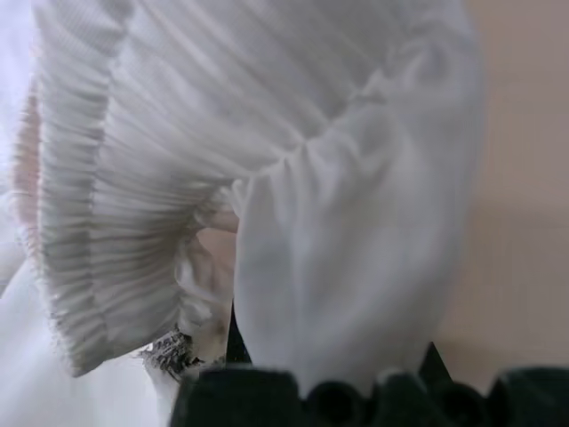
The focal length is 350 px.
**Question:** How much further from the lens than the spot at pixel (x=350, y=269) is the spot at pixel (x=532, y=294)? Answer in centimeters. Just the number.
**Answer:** 5.6

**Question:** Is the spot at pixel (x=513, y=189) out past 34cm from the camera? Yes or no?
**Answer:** No

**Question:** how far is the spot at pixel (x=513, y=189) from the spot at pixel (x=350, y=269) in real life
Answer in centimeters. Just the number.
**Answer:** 15.2

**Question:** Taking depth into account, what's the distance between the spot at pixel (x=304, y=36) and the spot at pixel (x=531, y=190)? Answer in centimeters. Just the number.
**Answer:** 17.8

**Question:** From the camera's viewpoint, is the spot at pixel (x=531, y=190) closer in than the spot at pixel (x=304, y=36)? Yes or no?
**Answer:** No

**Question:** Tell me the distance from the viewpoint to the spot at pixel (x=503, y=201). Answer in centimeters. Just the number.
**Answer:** 22.6

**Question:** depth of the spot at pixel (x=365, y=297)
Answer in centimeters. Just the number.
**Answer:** 13.8

